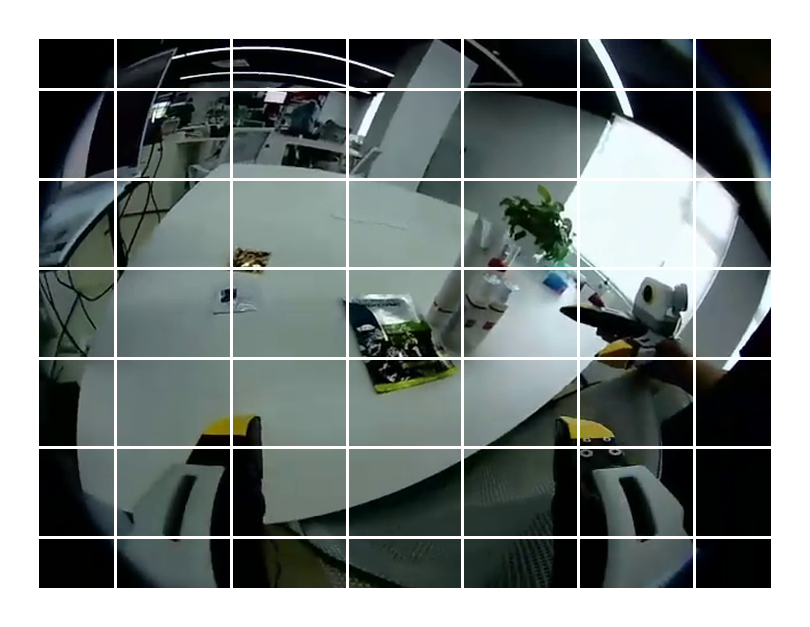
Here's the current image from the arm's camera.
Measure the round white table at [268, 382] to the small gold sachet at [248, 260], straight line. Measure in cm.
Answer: 22.0
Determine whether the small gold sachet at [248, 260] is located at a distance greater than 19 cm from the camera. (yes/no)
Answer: Yes.
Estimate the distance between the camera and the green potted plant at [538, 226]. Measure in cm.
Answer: 91.4
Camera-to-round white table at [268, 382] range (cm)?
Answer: 20.4
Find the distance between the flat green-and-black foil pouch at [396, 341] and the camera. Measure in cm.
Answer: 31.2
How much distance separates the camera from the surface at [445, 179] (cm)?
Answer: 326.5
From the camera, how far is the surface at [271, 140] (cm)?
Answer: 149.6
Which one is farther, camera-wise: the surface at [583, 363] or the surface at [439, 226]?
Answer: surface at [439, 226]
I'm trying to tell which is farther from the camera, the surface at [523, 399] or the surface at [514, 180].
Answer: surface at [514, 180]
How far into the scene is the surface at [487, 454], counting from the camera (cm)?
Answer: 24.3
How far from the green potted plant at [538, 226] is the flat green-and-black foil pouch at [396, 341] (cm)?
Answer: 94.1
